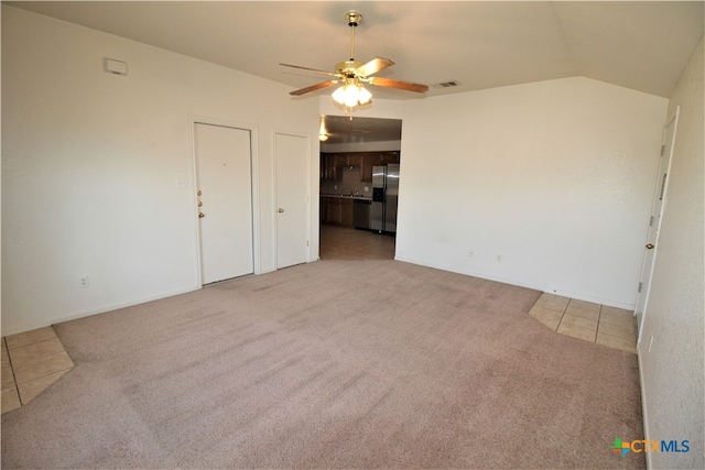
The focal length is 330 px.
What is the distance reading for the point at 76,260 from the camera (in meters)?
3.14

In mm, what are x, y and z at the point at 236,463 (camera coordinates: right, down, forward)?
(-585, 1153, 1657)

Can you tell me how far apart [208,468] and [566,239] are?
4.30 m

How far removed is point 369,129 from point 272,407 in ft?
19.4

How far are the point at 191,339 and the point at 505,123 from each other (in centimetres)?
447

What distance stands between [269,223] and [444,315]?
277 cm

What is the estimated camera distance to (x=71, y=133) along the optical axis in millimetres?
2996

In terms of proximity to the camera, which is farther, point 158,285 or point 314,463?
point 158,285

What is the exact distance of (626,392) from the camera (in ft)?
7.49

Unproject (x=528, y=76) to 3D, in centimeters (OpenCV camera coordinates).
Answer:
(206, -186, 387)

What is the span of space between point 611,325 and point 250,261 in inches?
172

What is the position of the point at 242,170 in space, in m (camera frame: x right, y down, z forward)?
(-1.48, -0.88, 4.44)

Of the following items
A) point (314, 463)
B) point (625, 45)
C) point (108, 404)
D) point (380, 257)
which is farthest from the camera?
point (380, 257)

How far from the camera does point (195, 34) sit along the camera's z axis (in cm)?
303

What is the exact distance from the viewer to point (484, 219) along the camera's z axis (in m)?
4.74

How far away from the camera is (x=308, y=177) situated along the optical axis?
532 centimetres

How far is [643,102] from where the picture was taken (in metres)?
3.46

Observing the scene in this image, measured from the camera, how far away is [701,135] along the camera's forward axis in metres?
1.83

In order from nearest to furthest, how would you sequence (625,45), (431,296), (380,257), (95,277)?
(625,45), (95,277), (431,296), (380,257)

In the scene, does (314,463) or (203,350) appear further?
(203,350)

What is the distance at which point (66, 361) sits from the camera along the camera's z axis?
8.20ft

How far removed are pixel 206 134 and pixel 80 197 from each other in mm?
1474

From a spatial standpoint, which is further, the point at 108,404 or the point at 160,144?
the point at 160,144
